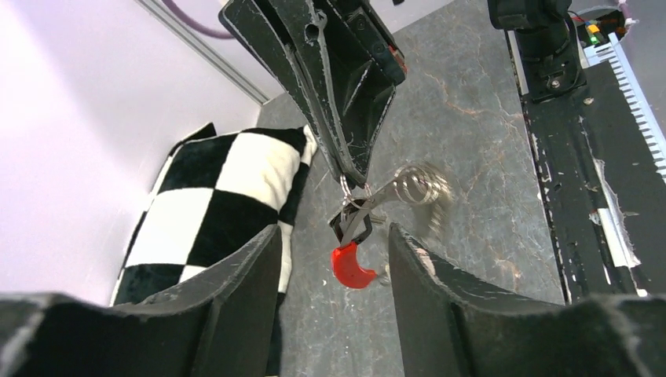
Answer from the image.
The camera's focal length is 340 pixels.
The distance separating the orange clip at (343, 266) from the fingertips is 1.7 inches.
